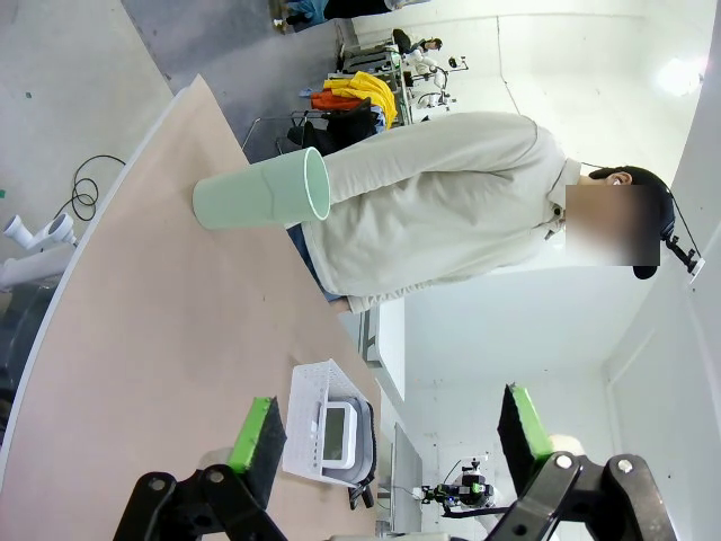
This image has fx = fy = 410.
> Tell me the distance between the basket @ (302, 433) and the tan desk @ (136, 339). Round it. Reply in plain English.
About 37 cm apart.
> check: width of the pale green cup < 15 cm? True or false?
True
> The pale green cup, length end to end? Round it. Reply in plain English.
Estimated 18 cm.
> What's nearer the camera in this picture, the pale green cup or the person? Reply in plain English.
Closer: the pale green cup
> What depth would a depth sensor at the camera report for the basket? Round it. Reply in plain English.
Roughly 66 cm from the viewpoint.
